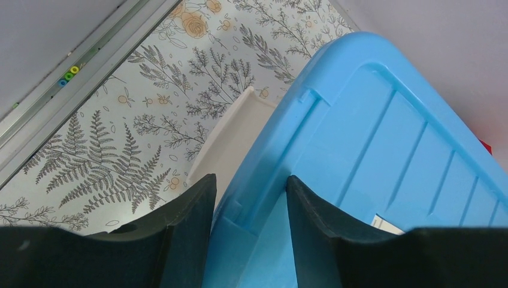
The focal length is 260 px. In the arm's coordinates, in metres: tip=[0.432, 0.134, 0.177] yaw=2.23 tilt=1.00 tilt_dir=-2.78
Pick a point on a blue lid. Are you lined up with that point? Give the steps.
Blue lid: at (364, 132)
Where the gripper would land, going straight down: (251, 179)
Gap right in the image ≈ 0.081 m
Gap up in the image ≈ 0.031 m
Image right, in the arm's axes = (cos(yaw), sin(yaw)) = (cos(2.23), sin(2.23)) = (-0.612, 0.790)
Image up, in the arm's axes = (-sin(yaw), cos(yaw)) = (-0.790, -0.612)
Move = gap right × image right + gap up × image up = 0.081 × (-0.612, 0.790) + 0.031 × (-0.790, -0.612) = (-0.074, 0.045) m
New position = tip + move = (0.432, 0.134) + (-0.074, 0.045) = (0.358, 0.179) m
Length of the move = √((-0.074)² + 0.045²) = 0.087 m
Lined up (within 0.02 m)? 0.087 ≥ 0.02, so no
